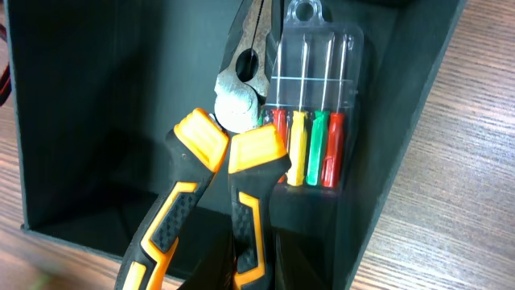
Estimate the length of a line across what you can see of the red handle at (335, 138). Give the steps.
True size ≈ 5.4 cm
Opposite edges: (328, 186), (340, 113)
Size in the image = √((340 − 328)² + (186 − 113)²) = 74 px
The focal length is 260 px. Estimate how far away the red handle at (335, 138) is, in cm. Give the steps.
Distance from the camera = focal length × true size / size in the image = 260 × 5.4 / 74 = 19.0 cm
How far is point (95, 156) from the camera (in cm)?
20.8
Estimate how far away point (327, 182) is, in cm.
19.2
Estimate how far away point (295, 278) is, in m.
0.059
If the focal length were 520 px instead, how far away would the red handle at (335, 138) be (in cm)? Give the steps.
Distance from the camera = focal length × true size / size in the image = 520 × 5.4 / 74 = 37.9 cm
